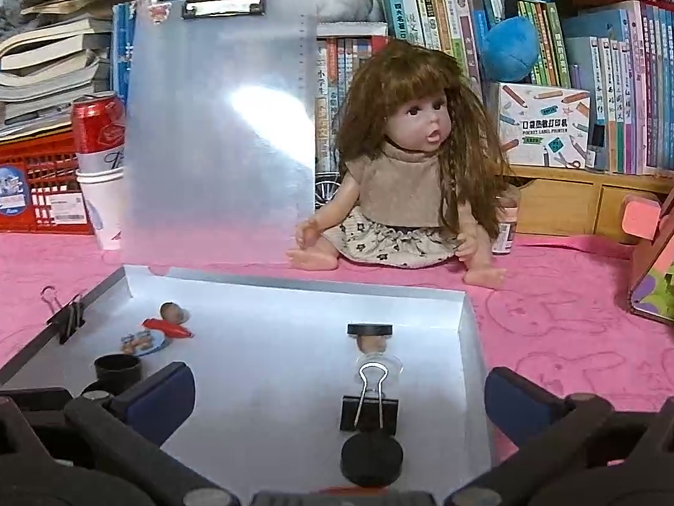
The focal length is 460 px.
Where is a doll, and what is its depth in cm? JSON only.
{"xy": [419, 192], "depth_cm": 46.2}
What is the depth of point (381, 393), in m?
0.29
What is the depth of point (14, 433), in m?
0.06
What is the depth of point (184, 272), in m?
0.39
